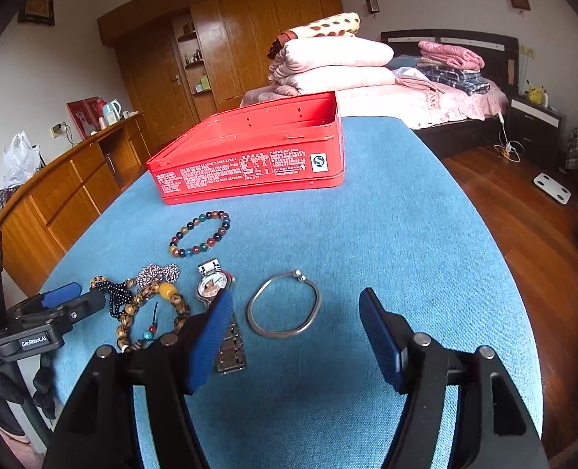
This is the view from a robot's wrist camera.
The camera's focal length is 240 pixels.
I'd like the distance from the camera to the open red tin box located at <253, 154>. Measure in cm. ~23.5 cm
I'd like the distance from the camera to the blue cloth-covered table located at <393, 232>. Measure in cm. ~17.7 cm
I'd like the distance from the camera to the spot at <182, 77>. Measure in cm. ~286.2 cm
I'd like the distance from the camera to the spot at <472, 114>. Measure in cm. ~109.1 cm
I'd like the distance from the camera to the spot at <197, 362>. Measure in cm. ~6.8 cm
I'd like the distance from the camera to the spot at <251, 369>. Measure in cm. ~11.9 cm
